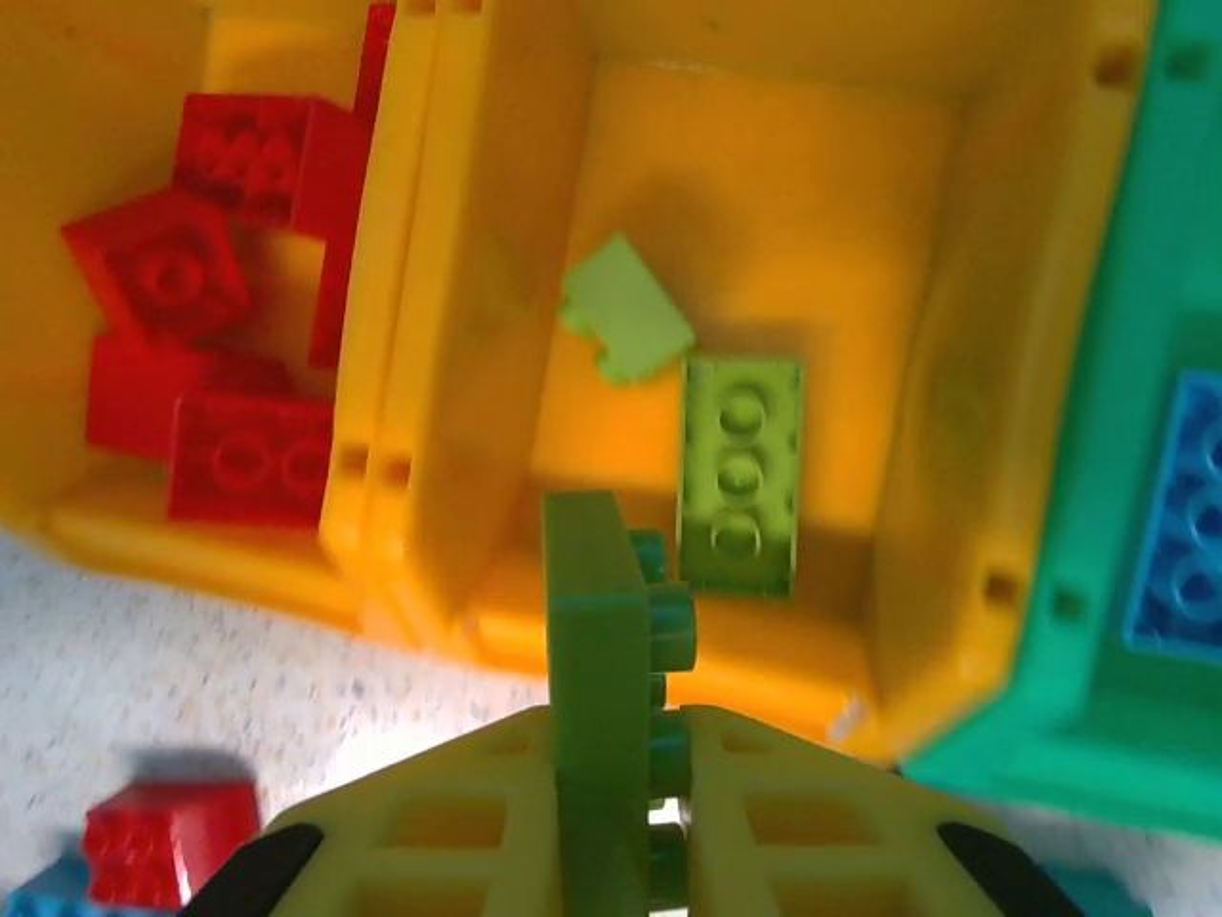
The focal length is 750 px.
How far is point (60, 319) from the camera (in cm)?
19.5
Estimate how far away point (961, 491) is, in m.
0.145
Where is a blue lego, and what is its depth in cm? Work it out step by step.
Location: (1173, 619)
Edges: (1173, 405), (1173, 656)
Apparent size = 656 - 405 = 251 px
Physical size: about 5.8 cm
Depth = focal length * physical size / apparent size = 750 * 5.8 / 251 = 17.3 cm
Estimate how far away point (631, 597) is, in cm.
6.7
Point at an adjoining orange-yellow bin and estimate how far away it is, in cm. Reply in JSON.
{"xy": [863, 190], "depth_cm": 19.8}
